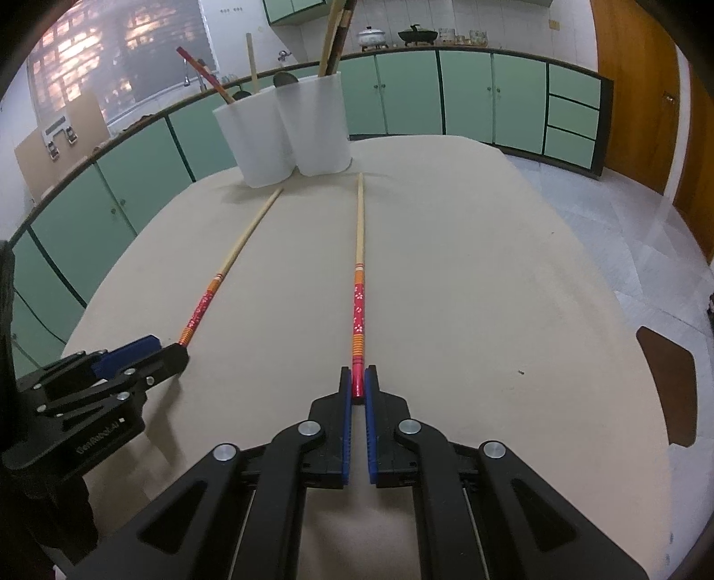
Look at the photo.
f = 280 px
Roughly how much farther back than the surface at column 332, row 518 is the surface at column 356, row 267? A rough figure will do. Tell me briefly. -> The surface at column 356, row 267 is farther by 9 cm.
Which has the larger depth value, the surface at column 306, row 248 or the holders @ column 281, row 135? Tell me briefly. -> The holders @ column 281, row 135 is further.
Does the camera see the surface at column 169, row 252 at a greater distance than the surface at column 466, row 141? Answer yes or no. -> no
Estimate depth: the surface at column 139, row 323. A rough figure will do. Tell me briefly. -> It's 19 cm away.
Say the depth of the surface at column 305, row 443. A rough figure will do. Tell me briefly. -> It's about 7 cm away.
